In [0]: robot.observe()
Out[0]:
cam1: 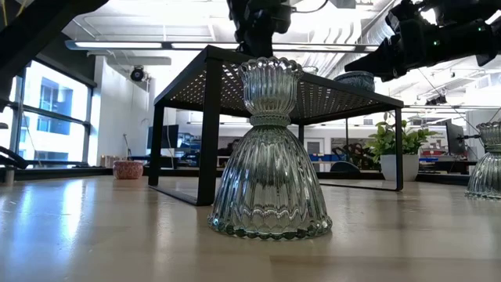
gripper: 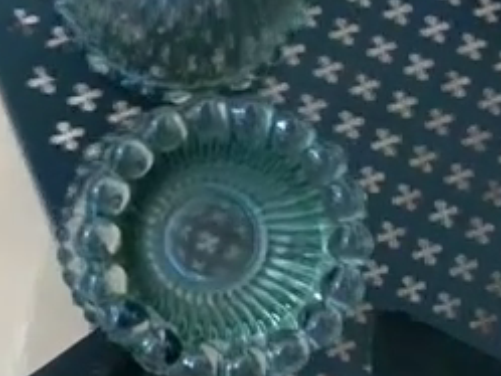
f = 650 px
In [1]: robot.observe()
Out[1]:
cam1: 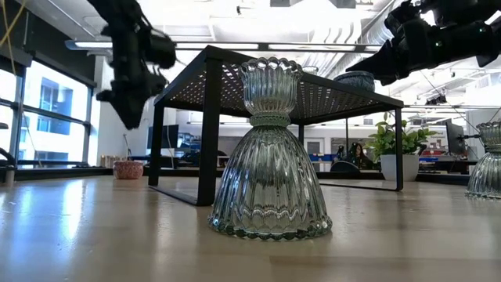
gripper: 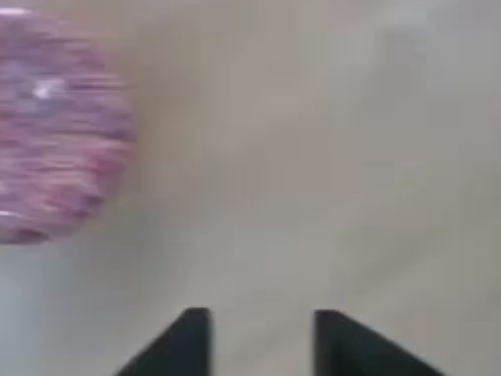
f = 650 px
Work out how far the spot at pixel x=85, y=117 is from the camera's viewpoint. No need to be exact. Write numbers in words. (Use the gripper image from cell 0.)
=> Fifteen centimetres
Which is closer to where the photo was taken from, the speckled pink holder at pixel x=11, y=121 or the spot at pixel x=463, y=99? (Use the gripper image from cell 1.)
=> The speckled pink holder at pixel x=11, y=121
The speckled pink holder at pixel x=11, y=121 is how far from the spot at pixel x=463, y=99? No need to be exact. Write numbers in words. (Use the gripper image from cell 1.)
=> Fifteen centimetres
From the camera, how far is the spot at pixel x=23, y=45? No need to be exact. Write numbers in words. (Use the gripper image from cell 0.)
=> Fifteen centimetres
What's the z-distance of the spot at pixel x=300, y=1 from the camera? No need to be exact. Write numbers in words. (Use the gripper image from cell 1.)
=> Twenty-one centimetres
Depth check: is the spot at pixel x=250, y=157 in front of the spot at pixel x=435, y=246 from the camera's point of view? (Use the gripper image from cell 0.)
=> Yes
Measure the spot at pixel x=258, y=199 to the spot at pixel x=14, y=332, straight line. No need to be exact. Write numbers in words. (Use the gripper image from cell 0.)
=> Twenty-two centimetres
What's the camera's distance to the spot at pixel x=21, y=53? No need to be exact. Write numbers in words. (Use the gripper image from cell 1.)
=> Seventeen centimetres
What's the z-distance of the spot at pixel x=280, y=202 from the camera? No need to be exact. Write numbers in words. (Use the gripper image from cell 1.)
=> Twenty-two centimetres
